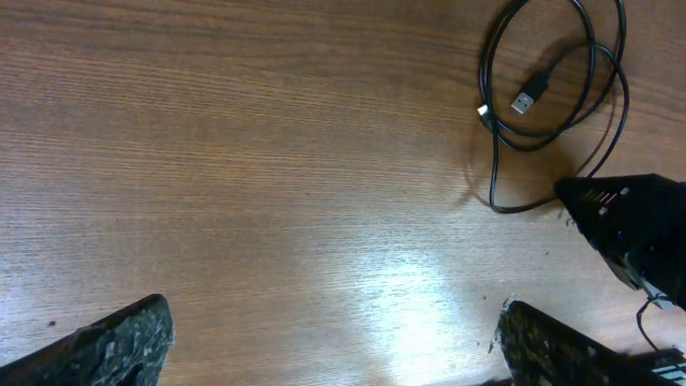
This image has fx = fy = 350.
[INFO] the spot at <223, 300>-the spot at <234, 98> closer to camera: the spot at <234, 98>
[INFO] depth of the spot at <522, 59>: 27.4 centimetres
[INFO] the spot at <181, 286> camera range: 25.1 centimetres
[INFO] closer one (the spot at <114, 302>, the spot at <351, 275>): the spot at <114, 302>
